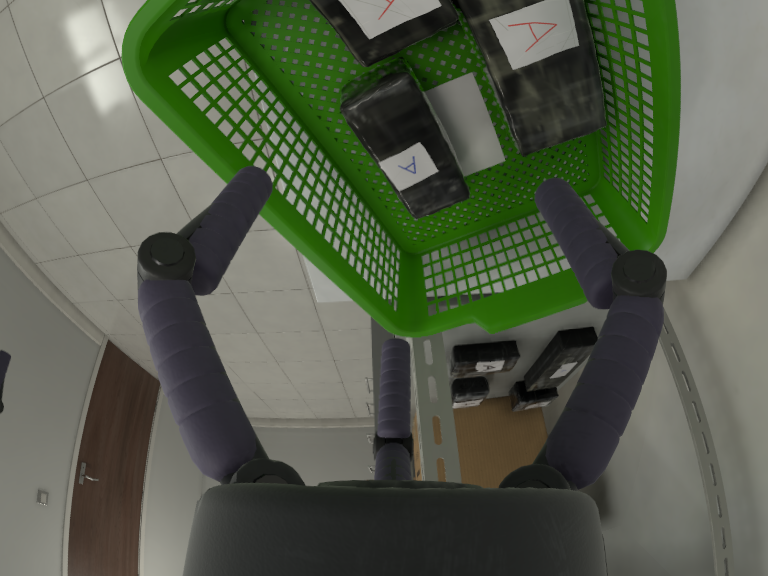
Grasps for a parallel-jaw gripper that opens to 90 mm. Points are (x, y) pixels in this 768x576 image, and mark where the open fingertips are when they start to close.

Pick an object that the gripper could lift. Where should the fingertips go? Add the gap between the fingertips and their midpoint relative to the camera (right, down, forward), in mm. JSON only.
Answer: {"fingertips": [[365, 156], [452, 116]], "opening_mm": 72, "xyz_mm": [18, -112, 241]}

